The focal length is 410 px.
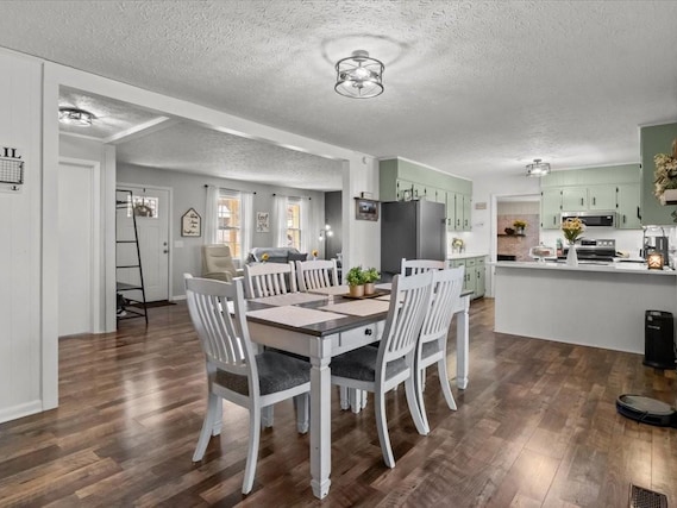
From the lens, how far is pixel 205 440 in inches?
83.2

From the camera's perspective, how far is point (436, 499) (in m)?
1.80

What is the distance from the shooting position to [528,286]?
479 centimetres

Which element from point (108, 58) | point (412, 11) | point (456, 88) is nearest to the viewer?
point (412, 11)

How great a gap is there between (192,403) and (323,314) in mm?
1316

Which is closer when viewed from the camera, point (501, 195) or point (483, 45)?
point (483, 45)

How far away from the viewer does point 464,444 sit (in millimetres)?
2284

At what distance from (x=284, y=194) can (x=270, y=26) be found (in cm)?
709

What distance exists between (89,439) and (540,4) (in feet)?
11.1

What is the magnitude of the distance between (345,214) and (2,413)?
3980 millimetres

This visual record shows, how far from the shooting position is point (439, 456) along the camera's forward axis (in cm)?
216

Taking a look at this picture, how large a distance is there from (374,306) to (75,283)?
4.00m

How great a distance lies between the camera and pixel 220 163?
662 cm

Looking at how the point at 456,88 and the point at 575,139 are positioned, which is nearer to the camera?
the point at 456,88

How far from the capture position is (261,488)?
188cm

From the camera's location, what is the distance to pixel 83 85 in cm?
295

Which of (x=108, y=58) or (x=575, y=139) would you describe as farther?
(x=575, y=139)

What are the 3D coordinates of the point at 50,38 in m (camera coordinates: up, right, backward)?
(1.30, -1.73, -2.49)

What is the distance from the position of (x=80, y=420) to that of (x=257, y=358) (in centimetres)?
128

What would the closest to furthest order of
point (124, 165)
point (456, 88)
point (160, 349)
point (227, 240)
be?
point (456, 88) < point (160, 349) < point (124, 165) < point (227, 240)

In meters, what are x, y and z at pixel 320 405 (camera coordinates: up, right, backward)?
(-0.67, -0.08, -1.83)

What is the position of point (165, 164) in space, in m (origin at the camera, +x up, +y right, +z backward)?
(1.46, -2.81, -6.74)

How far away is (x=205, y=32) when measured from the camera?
2415 millimetres
